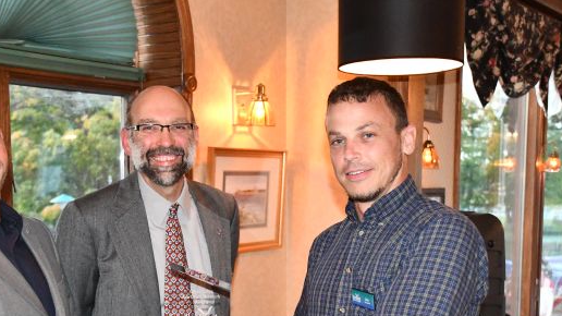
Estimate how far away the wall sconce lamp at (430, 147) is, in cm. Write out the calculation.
Edge pixels: (426, 127), (426, 169)
True size ≈ 27.2 cm
Size in the image = 169 - 127 = 42 px
Focal length ≈ 750 px
Distance = focal length · true size / size in the image = 750 · 27.2 / 42 = 485.7 cm
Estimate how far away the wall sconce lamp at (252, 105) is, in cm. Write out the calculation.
Edge pixels: (258, 83), (258, 126)
True size ≈ 23.2 cm
Size in the image = 126 - 83 = 43 px
Distance = focal length · true size / size in the image = 750 · 23.2 / 43 = 404.7 cm
